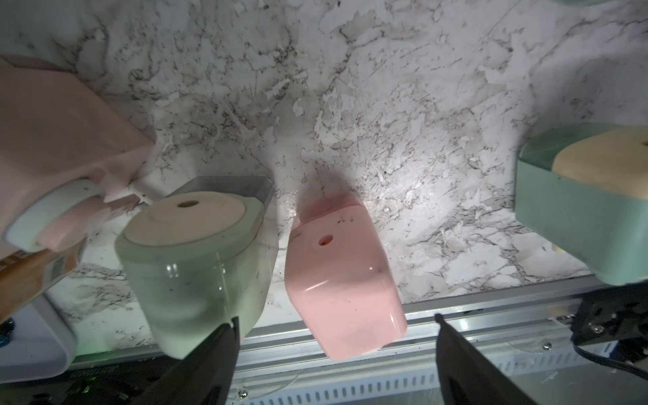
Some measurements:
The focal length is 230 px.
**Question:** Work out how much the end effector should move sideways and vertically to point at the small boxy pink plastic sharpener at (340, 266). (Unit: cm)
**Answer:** Right 0.4 centimetres and up 1.9 centimetres.

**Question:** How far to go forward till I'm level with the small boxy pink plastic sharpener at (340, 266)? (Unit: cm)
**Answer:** Approx. 1.7 centimetres.

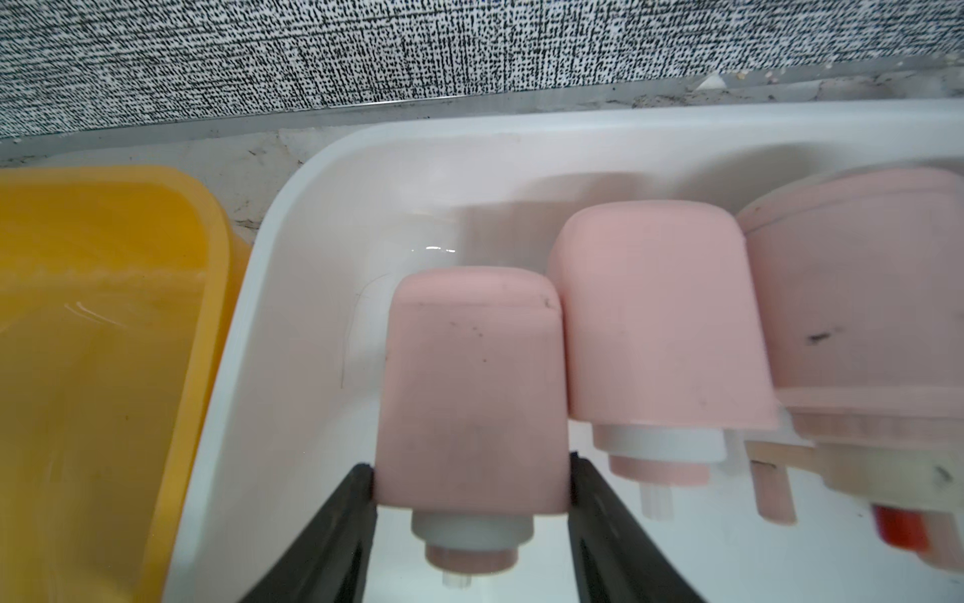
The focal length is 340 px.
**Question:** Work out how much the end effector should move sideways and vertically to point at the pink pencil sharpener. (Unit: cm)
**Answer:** Right 0.0 centimetres and up 2.6 centimetres.

